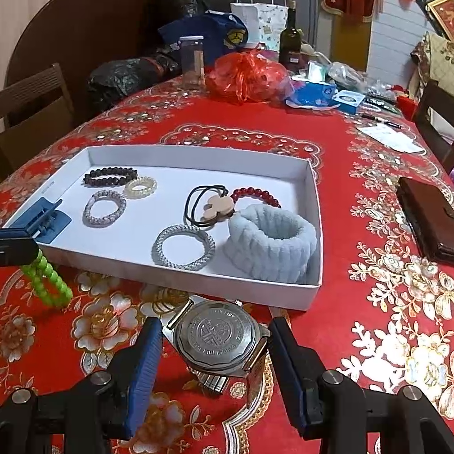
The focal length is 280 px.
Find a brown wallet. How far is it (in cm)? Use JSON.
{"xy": [441, 240], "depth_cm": 24.5}
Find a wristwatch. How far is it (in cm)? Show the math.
Position in the image: (216, 337)
Endpoints: (193, 372), (249, 314)
Span in pixels = sqrt((249 - 193)^2 + (372 - 314)^2) = 81 px
Physical span: about 3.4 cm
Depth = focal length * physical span / span in pixels = 280 * 3.4 / 81 = 11.8 cm
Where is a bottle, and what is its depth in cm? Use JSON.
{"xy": [289, 57], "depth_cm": 74.4}
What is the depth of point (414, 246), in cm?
26.5
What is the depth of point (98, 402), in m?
0.06
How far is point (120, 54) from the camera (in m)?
1.06
